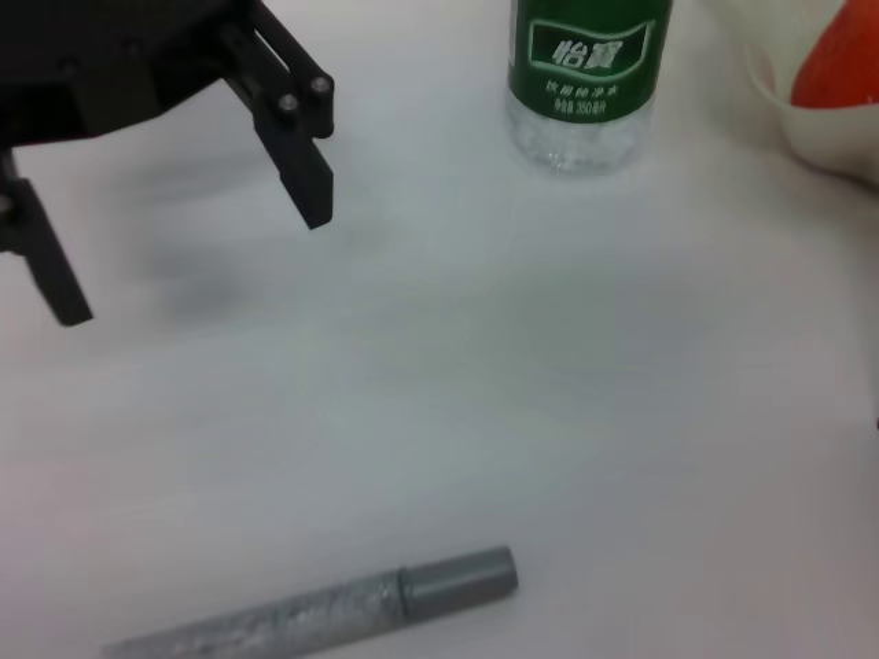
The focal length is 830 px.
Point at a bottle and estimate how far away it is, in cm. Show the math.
Pixel: (591, 81)
Endpoints: (507, 81), (654, 88)
Size in pixels = √((654 - 507)² + (88 - 81)²) = 147 px
True size ≈ 5.6 cm
Depth = focal length · true size / size in pixels = 830 · 5.6 / 147 = 31.6 cm
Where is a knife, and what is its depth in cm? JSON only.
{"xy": [317, 613], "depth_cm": 22.5}
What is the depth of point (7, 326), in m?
0.302
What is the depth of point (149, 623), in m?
0.237
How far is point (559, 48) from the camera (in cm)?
29.7
